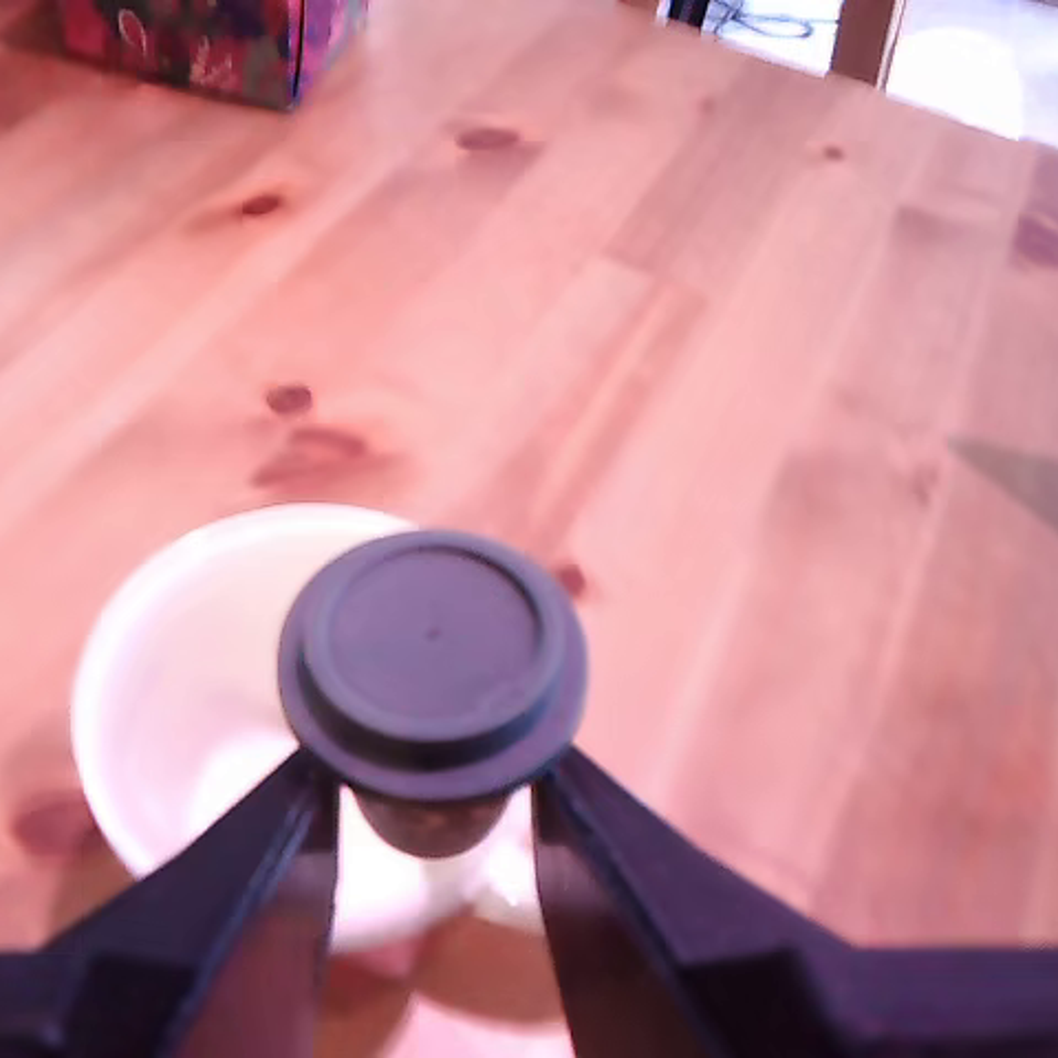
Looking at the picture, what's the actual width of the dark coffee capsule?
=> 3.3 cm
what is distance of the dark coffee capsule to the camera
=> 10.1 cm
